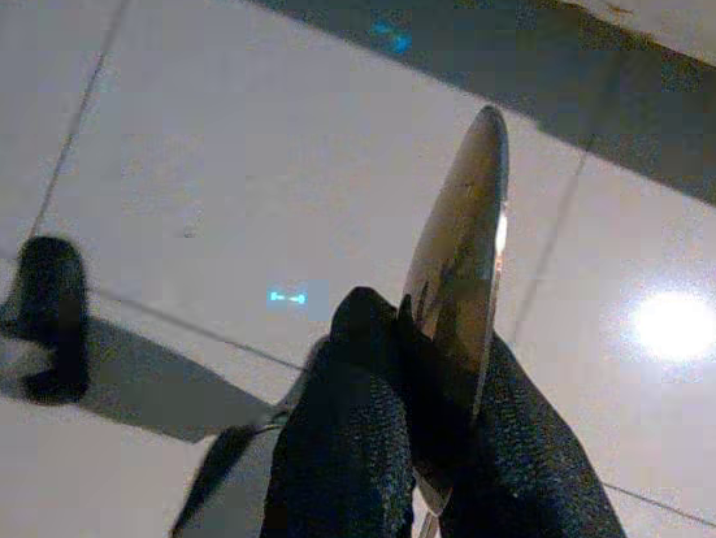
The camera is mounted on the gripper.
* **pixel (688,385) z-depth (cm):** 60.1
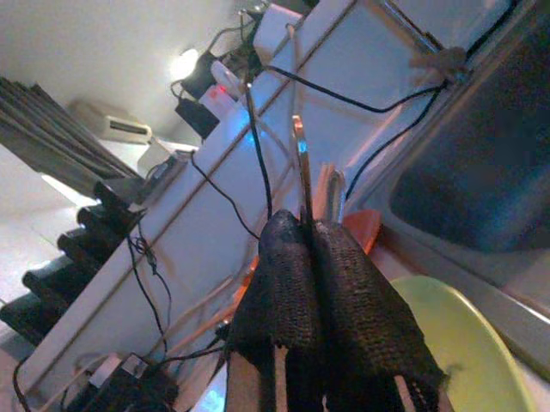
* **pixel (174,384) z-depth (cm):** 56.2
